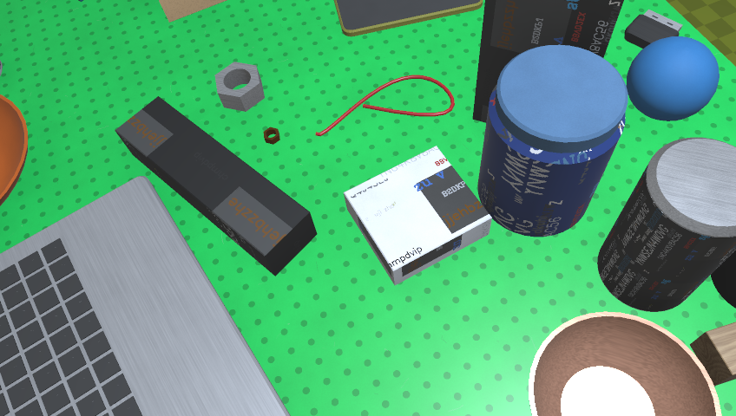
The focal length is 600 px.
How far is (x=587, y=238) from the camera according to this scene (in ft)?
1.49

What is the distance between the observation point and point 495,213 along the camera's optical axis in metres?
0.45

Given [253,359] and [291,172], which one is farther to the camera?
[291,172]

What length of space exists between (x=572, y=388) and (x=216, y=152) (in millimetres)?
315

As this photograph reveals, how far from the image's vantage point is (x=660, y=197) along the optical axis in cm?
33.1

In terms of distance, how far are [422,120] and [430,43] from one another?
9.3 centimetres

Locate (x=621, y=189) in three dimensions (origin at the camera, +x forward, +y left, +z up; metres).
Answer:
(0.473, -0.201, 0.015)

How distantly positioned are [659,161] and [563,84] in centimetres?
7.5

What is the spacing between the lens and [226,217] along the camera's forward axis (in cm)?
44.6

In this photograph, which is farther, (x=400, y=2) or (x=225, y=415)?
(x=400, y=2)

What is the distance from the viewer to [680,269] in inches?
14.09

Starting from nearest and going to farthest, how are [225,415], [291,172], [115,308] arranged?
[225,415], [115,308], [291,172]

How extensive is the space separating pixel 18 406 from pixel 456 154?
0.38 m

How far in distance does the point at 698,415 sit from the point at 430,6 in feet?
1.36

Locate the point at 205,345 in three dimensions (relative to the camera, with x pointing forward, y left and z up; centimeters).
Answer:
(42.4, 11.5, -9.7)

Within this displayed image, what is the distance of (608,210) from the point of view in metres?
0.46

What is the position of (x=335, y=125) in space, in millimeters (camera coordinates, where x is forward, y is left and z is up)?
(526, 29, 73)

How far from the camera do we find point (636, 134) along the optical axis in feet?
1.63

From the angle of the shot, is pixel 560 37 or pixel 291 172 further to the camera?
pixel 291 172

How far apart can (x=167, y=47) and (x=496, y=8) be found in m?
0.34

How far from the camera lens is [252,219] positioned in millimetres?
443

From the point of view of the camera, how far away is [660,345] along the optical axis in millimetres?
382

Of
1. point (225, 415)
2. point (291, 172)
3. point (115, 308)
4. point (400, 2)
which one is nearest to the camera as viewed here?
point (225, 415)
